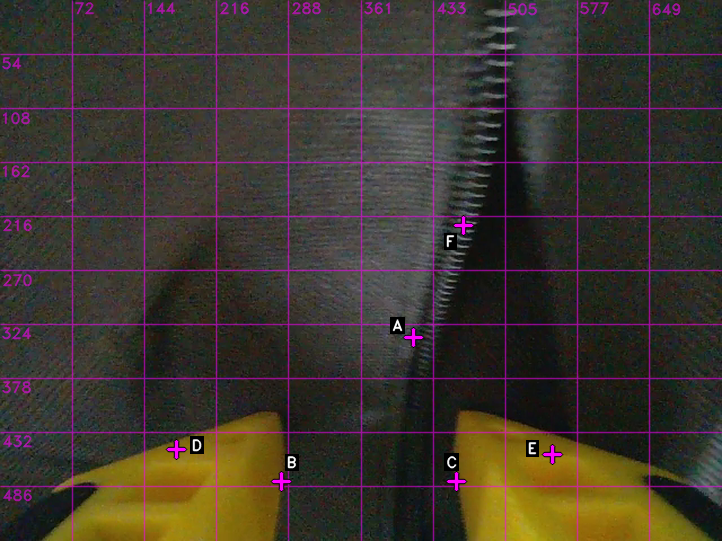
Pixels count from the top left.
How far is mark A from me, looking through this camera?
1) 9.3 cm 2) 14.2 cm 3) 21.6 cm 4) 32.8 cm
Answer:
1
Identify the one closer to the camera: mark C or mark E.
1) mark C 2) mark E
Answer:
2
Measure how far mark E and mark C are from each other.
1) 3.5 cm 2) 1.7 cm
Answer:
1
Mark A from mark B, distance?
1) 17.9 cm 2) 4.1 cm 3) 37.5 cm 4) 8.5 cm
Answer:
2
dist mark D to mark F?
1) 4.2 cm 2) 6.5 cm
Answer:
2
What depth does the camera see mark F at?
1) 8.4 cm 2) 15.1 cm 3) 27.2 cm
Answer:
1
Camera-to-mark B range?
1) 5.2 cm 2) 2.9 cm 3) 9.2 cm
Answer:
3
